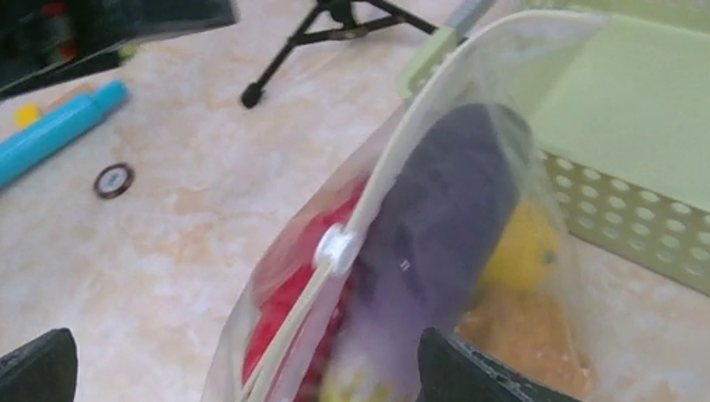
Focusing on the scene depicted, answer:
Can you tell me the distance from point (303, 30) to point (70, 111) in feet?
0.78

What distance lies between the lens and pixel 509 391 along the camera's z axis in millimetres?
102

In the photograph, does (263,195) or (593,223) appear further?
(263,195)

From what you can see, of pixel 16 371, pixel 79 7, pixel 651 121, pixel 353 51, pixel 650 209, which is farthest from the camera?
pixel 353 51

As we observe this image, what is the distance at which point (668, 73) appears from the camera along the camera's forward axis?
1.523 ft

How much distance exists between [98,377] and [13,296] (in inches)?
5.16

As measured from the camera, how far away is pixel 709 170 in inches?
16.16

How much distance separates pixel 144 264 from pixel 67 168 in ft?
0.53

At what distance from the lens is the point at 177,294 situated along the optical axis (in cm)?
43.8

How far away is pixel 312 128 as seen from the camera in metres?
0.51

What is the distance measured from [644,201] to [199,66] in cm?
42.2

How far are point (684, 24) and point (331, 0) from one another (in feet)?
0.84

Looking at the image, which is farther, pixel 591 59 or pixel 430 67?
pixel 591 59

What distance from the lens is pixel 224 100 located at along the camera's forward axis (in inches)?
21.96

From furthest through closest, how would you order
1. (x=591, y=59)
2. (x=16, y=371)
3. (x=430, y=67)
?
(x=591, y=59)
(x=430, y=67)
(x=16, y=371)

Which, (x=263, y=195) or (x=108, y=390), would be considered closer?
(x=108, y=390)

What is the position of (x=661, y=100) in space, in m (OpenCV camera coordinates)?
(0.204, -0.066, 0.451)

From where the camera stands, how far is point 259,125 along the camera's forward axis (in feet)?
1.73

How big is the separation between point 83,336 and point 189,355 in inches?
3.78

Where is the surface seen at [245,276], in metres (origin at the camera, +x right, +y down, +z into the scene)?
(-0.081, 0.055, 0.435)

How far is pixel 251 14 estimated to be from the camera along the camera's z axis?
0.63 m

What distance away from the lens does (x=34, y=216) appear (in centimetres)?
52.3

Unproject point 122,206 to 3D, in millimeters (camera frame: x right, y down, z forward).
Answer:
(-202, 4, 505)
